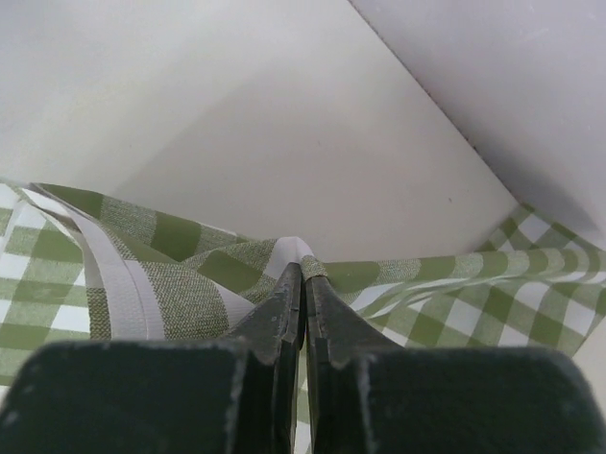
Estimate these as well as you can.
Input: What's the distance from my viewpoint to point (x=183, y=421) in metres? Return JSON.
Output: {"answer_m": 0.030}
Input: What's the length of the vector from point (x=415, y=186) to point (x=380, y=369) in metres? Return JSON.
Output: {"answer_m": 0.376}
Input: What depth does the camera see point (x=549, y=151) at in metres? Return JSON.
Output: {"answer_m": 0.362}
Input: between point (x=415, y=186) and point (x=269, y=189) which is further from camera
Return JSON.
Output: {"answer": "point (x=415, y=186)"}
